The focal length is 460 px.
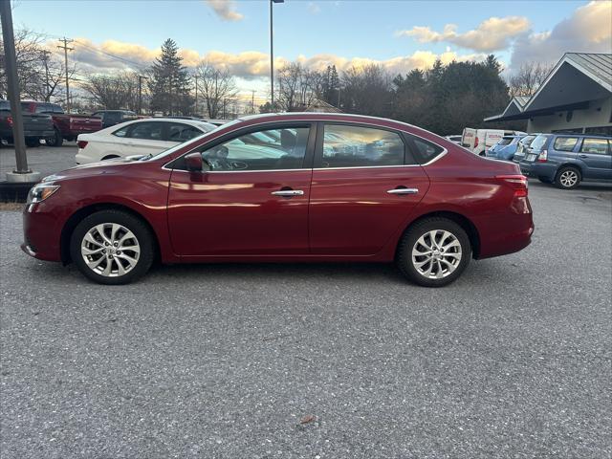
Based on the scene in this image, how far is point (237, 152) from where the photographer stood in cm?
430

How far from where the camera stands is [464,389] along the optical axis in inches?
110

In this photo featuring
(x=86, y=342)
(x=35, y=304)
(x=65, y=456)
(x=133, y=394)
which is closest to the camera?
(x=65, y=456)

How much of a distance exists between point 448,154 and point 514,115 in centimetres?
3445

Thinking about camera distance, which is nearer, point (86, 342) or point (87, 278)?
point (86, 342)

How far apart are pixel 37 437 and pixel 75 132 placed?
22808mm

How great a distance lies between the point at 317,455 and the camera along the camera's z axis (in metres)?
2.21

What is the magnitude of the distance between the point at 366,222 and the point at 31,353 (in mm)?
2825

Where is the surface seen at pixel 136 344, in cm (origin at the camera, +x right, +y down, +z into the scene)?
(-117, 80, 320)

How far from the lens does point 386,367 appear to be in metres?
3.01

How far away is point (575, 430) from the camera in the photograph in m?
2.46

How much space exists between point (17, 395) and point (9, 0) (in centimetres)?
786

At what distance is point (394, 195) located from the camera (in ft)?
14.1

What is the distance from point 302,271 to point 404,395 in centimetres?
228

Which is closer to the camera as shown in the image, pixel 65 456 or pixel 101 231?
pixel 65 456

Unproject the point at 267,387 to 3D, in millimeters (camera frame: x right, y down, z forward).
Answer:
(-231, 942, 2748)

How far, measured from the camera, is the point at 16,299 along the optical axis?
3.87 m

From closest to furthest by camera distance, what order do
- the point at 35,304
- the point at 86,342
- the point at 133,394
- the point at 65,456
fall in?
the point at 65,456 → the point at 133,394 → the point at 86,342 → the point at 35,304

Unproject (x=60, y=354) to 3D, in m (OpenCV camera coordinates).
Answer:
(-1.61, 0.82, 3.04)

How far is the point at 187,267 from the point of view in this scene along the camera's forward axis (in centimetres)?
483

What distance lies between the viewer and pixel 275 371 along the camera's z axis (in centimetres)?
292

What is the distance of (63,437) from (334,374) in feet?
4.97

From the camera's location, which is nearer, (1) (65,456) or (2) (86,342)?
(1) (65,456)
